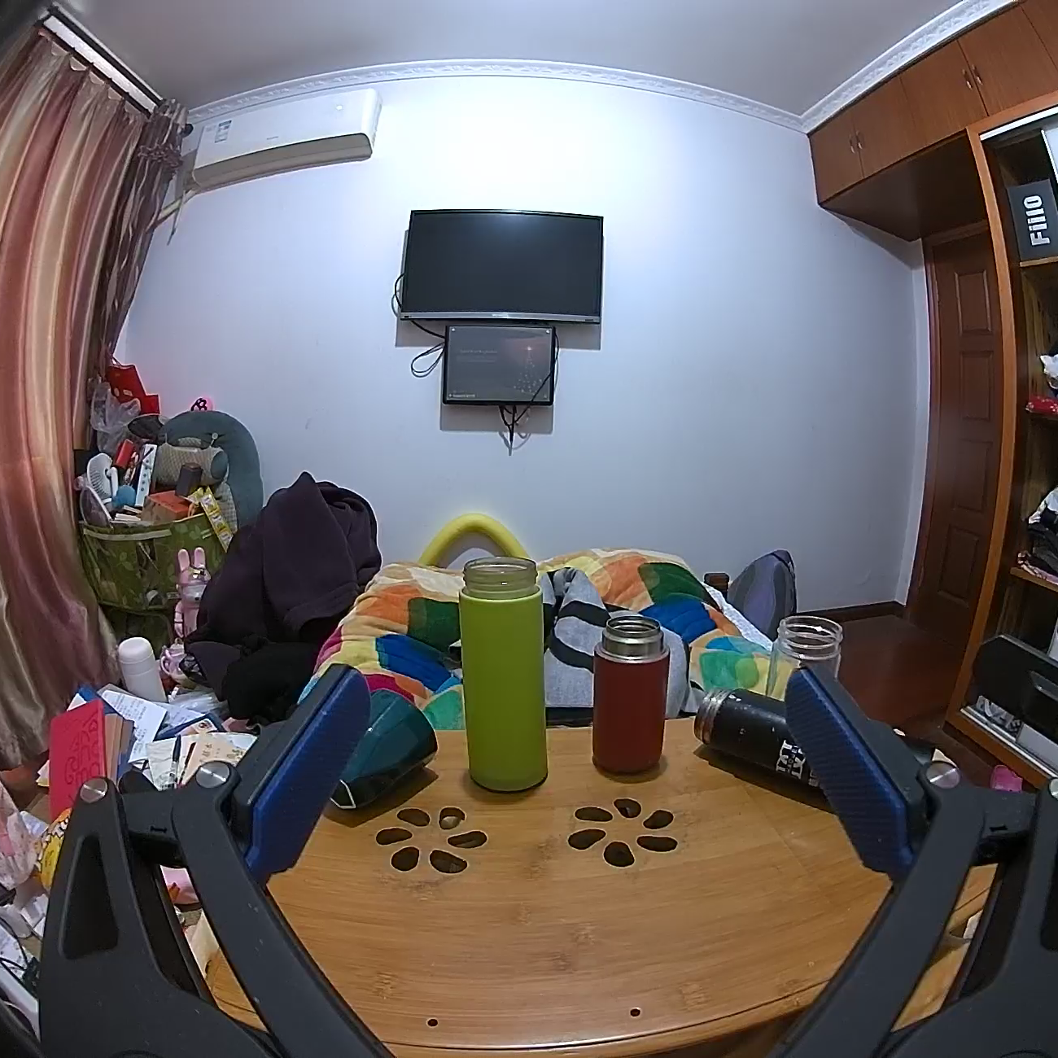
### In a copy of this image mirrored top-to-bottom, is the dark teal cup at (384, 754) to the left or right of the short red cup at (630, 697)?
left

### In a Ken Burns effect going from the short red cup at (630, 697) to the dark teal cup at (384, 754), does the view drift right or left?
left

